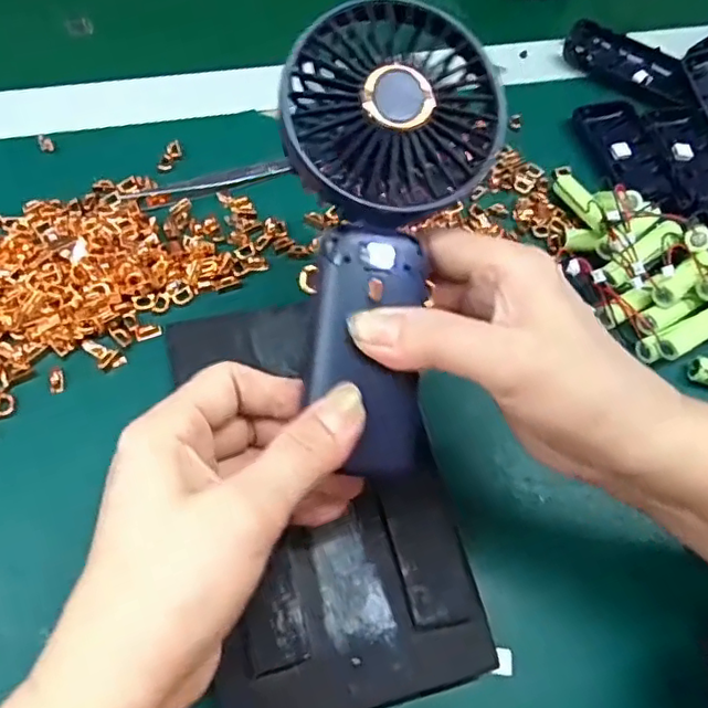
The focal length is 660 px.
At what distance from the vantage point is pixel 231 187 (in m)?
0.398

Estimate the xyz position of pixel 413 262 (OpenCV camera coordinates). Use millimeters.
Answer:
(23, -36, 253)

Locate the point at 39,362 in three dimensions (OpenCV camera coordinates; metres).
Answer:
(-0.162, 0.004, 0.333)

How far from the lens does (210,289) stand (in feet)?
1.204

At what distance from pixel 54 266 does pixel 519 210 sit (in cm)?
28.1

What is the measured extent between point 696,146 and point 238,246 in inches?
13.09

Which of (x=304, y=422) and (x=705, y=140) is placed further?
(x=705, y=140)

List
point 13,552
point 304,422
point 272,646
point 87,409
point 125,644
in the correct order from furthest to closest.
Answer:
point 87,409 > point 13,552 > point 272,646 > point 304,422 > point 125,644

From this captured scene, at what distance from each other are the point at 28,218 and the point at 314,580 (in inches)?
10.05

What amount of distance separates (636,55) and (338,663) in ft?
1.526

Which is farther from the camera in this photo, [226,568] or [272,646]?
[272,646]

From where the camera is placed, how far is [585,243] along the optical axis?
0.401 metres

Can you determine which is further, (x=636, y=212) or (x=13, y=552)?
(x=636, y=212)

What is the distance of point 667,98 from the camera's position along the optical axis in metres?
0.460

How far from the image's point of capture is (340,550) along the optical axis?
0.983ft

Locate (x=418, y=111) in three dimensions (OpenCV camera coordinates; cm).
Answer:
(2.5, -9.4, 24.8)

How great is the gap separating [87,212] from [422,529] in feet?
0.835

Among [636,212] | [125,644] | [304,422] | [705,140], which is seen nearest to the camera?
[125,644]

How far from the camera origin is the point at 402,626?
28.9 centimetres

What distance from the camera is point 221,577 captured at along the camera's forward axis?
0.193 m

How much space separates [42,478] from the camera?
0.318 meters

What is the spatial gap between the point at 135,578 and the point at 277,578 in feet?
0.319

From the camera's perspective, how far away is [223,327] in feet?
1.142
